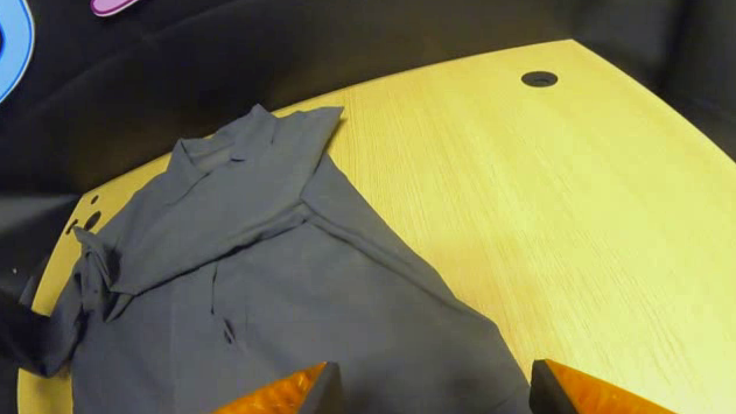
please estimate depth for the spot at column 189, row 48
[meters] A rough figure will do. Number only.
0.48

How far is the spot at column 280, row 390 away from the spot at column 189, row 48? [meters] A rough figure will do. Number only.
0.55

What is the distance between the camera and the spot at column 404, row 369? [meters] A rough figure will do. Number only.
0.25

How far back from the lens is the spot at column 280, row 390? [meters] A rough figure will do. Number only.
0.12

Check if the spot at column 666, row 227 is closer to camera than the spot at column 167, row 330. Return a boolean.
true

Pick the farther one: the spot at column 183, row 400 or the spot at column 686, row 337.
spot at column 183, row 400

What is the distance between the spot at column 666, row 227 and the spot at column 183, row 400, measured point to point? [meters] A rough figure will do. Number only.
0.48

